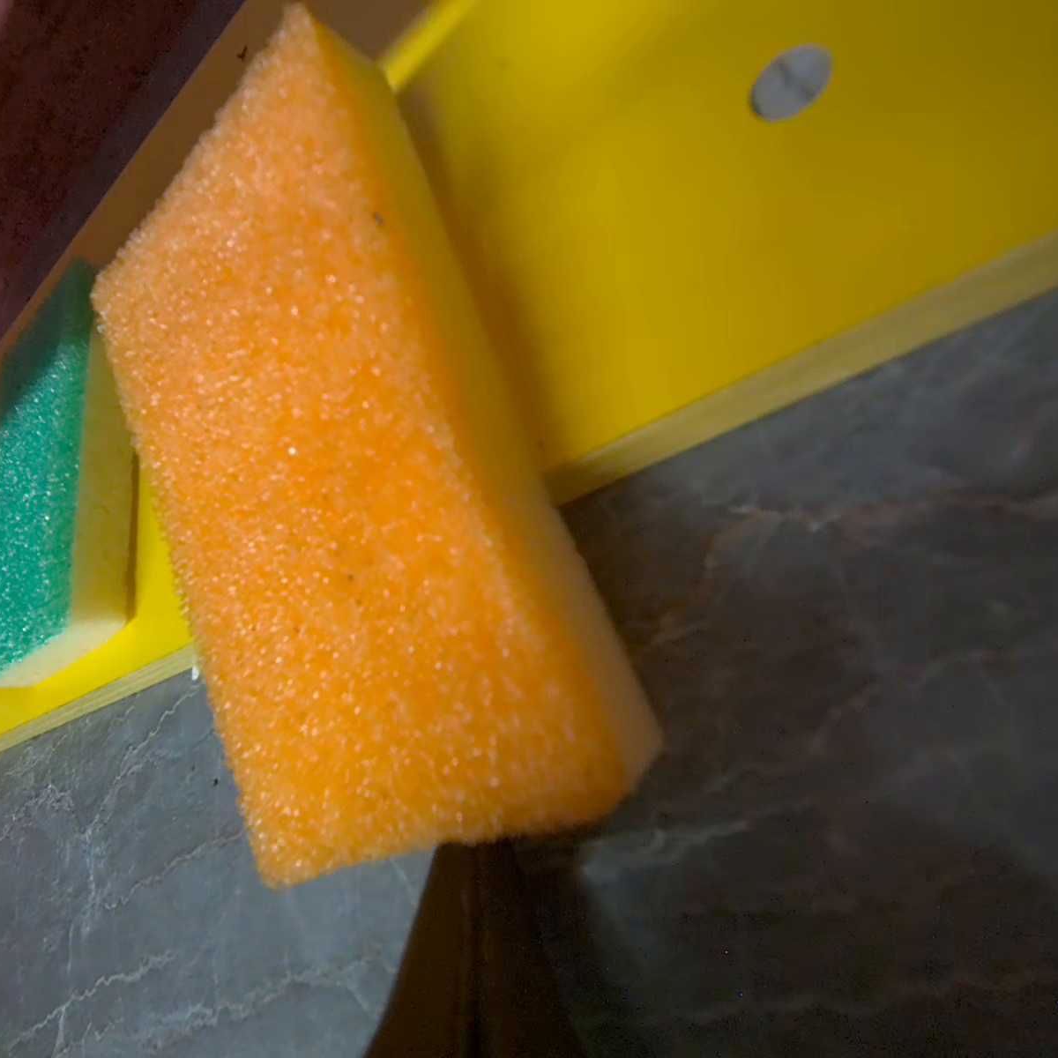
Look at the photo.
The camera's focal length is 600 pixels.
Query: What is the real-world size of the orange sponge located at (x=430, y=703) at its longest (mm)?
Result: 126
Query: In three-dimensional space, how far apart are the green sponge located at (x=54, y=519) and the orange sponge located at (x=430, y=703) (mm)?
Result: 134
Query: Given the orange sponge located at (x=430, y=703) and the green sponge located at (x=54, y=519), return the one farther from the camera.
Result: green sponge
